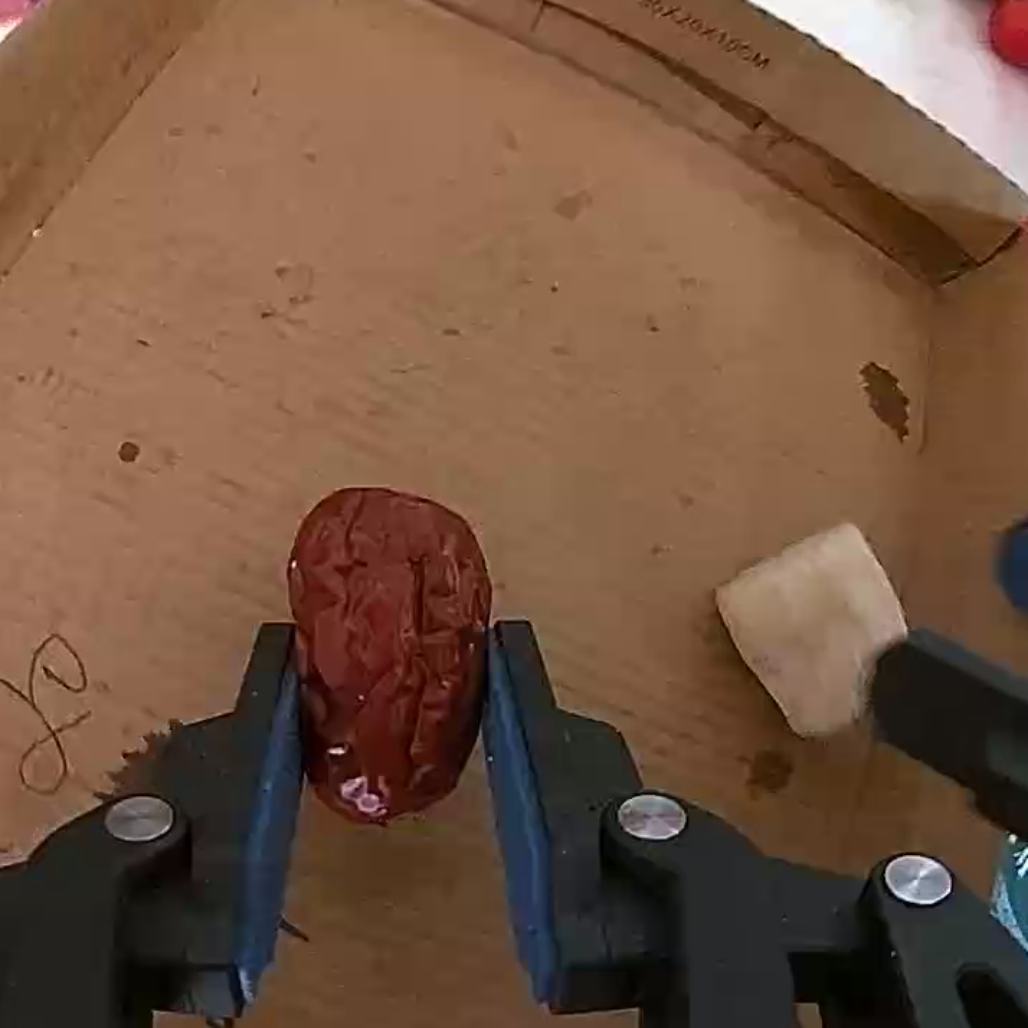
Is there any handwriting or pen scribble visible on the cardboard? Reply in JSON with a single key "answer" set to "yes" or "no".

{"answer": "yes"}

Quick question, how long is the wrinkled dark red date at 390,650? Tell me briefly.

Approximately 0.044 metres.

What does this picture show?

It shows a gripper's two jaws around a wrinkled, dark red, date-like fruit in a stained cardboard box, with a pale, roughly square piece lying to the right beside another dark gripper-like part.

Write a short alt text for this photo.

A black gripper with blue inner pads holds a wrinkled dark red date over a stained cardboard box.

